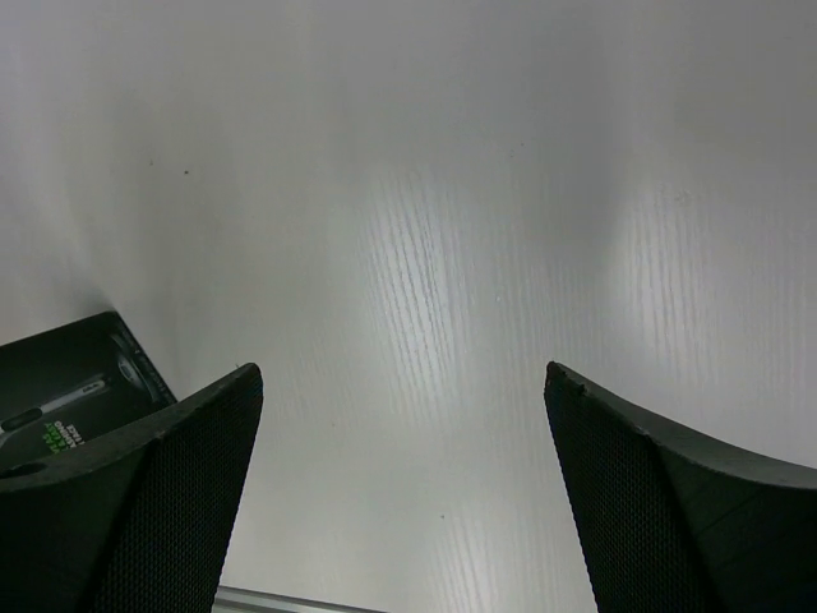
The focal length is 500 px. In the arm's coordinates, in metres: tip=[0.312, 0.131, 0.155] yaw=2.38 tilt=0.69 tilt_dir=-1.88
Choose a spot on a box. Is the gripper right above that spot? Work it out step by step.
Box: at (81, 379)
Where the gripper would land: (488, 281)
Offset right in the picture ~ -0.266 m
Offset up in the picture ~ -0.074 m
Picture right, in the arm's axes = (cos(yaw), sin(yaw)) = (cos(2.38), sin(2.38)) = (-0.724, 0.690)
Picture up, in the arm's axes = (-sin(yaw), cos(yaw)) = (-0.690, -0.724)
Move = offset right * picture right + offset up * picture up = -0.266 * (-0.724, 0.690) + (-0.074) * (-0.690, -0.724) = (0.244, -0.130) m
Goal = tip + move = (0.312, 0.131) + (0.244, -0.130) = (0.556, 0.001) m
Length of the move = sqrt(0.244**2 + (-0.130)**2) = 0.276 m
Lined up (within 0.02 m)? 0.276 >= 0.02, so no
